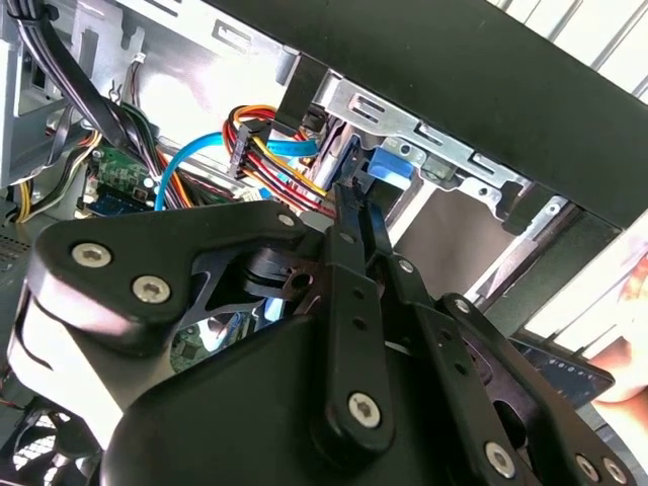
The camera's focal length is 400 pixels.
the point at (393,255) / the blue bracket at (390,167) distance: 3.9 cm
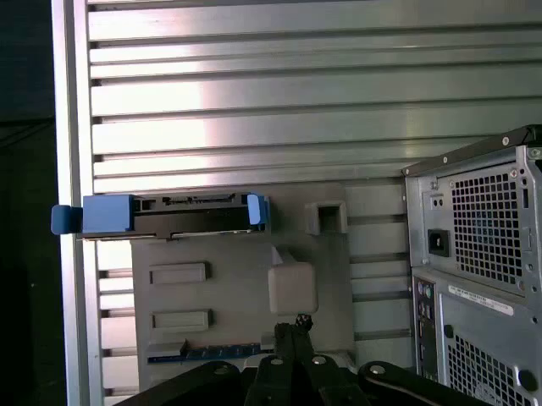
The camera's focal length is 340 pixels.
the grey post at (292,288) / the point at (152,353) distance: 18.9 cm
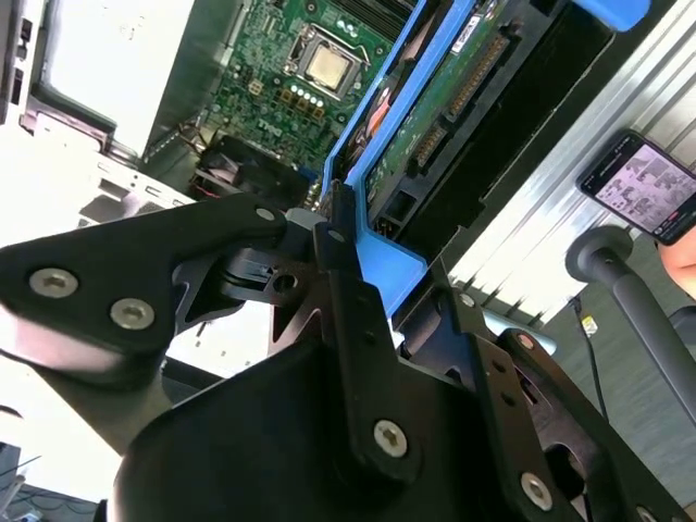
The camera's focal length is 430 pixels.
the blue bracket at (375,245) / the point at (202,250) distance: 5.3 cm
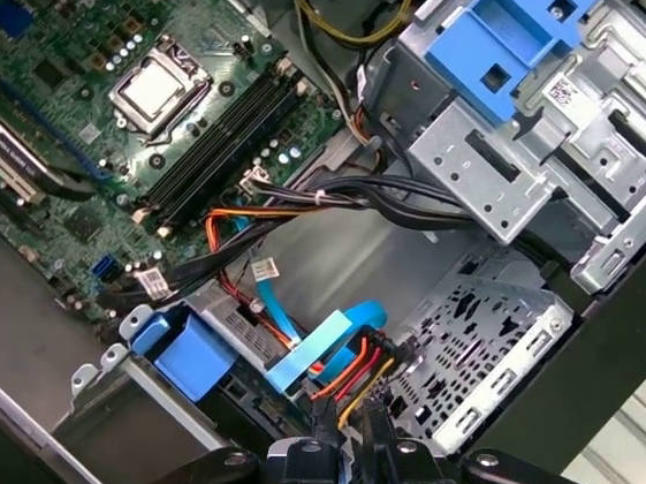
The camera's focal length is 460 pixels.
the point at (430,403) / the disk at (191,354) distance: 12.6 cm
